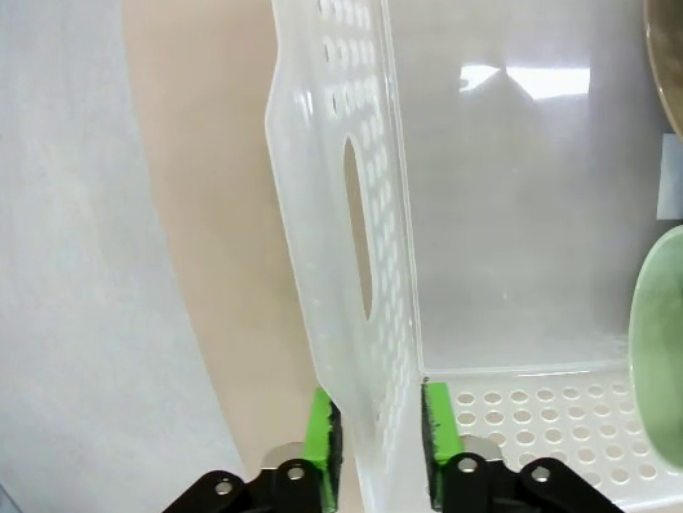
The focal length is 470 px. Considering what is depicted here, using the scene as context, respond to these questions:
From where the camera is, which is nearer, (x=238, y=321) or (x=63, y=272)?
(x=238, y=321)

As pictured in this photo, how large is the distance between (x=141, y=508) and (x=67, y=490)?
54.0cm

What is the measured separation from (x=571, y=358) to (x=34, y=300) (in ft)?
5.753

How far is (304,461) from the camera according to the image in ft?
0.331

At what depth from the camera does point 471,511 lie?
82mm

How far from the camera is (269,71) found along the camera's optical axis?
166 mm

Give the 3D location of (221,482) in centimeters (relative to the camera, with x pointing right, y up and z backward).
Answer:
(-2.7, -5.0, -9.4)

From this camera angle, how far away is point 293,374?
224 millimetres

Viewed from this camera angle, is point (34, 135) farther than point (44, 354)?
No

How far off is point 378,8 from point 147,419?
173.8 cm

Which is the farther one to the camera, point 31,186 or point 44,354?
point 44,354

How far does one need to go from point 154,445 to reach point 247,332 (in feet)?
5.649

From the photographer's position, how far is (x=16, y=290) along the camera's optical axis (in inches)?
56.88

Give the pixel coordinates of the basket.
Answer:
(344,217)

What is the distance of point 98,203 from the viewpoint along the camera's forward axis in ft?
3.975

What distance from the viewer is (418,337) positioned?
7.89 inches

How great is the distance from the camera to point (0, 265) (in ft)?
4.637

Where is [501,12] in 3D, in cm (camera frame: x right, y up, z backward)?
(5.4, 8.5, -14.0)
